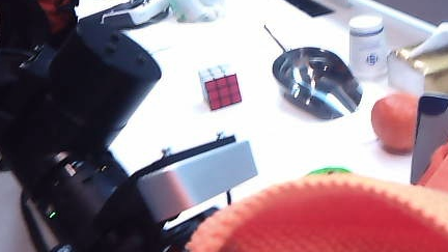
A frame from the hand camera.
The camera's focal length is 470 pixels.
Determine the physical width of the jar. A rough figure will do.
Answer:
To grasp the jar, the gripper must open about 6cm.
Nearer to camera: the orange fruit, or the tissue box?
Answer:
Depth-wise, of the orange fruit and the tissue box, the nearer is the orange fruit.
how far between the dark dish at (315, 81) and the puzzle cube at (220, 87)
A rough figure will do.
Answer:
Straight-line distance, the dark dish to the puzzle cube: 16cm.
